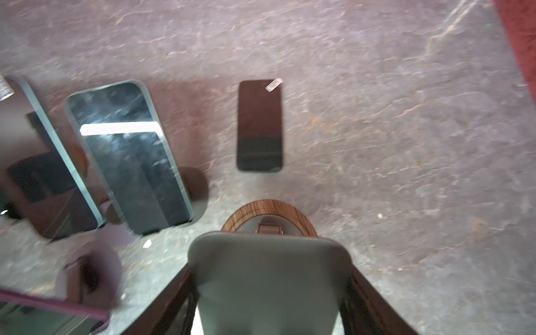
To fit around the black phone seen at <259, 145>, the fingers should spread 2.7 inches.
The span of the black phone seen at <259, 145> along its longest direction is 5.7 inches.
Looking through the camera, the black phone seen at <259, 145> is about 11.3 inches away.
